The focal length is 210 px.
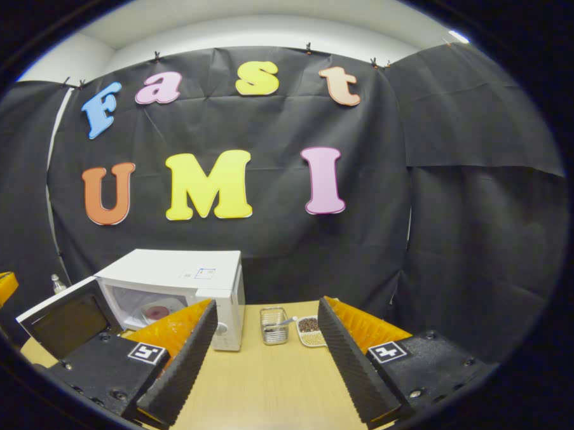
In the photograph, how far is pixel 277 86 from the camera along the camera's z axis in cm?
75.2

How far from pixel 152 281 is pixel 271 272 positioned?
1.716ft

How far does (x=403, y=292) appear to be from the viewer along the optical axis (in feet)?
2.930

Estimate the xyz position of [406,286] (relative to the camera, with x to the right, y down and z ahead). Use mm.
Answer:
(644, 406, 880)

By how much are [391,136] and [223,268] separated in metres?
0.979

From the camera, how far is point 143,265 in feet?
1.656

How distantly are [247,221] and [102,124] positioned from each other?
90.5 centimetres

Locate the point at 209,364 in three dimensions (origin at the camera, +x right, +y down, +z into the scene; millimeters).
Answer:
(-188, 450, 372)

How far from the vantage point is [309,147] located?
81.3 centimetres

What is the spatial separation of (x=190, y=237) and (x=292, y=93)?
2.813 feet

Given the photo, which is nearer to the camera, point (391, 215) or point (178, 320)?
point (178, 320)

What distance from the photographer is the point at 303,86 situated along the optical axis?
771mm

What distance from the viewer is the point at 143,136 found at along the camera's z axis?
65.3cm

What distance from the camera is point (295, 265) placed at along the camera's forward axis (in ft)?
2.828

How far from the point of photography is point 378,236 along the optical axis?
899 mm

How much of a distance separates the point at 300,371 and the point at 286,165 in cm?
80.9

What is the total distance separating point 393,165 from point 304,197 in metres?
0.482

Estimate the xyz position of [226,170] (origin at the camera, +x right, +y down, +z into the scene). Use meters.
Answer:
(-0.239, -0.207, 0.783)

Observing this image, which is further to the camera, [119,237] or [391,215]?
[391,215]

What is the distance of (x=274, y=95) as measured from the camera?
76.1 cm

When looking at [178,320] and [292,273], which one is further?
[292,273]
